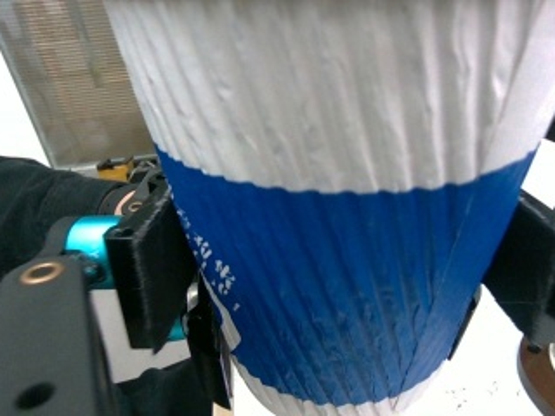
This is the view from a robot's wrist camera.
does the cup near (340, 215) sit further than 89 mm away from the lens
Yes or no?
No
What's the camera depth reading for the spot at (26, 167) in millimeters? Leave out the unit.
330
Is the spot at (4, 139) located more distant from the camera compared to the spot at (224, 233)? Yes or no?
Yes
